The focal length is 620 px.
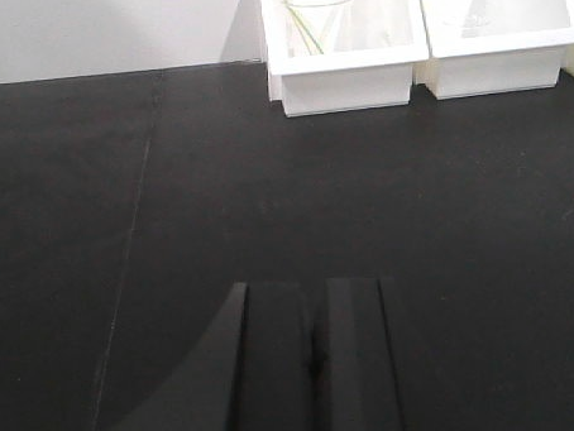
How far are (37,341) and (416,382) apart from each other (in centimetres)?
33.5

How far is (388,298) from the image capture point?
0.10 metres

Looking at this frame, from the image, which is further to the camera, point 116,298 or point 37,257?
point 37,257

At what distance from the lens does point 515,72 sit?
2.042 feet

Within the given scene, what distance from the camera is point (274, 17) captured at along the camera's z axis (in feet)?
1.94

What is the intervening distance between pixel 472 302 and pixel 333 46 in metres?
0.43

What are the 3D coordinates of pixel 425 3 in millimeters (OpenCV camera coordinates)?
(137, -210, 596)

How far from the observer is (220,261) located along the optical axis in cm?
42.7

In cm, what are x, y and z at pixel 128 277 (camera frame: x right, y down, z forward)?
(-10.5, 4.1, 42.0)

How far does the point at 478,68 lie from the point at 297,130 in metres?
0.20

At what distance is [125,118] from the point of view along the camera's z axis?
26.02 inches

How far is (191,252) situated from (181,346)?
93 millimetres

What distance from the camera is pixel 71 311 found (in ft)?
1.30

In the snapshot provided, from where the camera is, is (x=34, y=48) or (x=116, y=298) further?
(x=34, y=48)

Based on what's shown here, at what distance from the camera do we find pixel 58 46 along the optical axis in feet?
2.54

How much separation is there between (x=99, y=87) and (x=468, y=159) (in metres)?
0.46

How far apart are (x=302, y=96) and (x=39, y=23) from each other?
1.204 feet

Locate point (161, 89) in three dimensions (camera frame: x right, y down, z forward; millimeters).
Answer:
(-149, -149, 728)

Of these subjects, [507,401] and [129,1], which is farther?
[129,1]

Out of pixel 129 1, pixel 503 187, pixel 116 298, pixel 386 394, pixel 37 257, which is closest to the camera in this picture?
pixel 386 394

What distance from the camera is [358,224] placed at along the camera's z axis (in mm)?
451

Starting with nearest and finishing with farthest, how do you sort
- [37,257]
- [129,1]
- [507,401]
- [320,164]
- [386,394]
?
[386,394], [507,401], [37,257], [320,164], [129,1]

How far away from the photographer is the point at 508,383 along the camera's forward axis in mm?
319
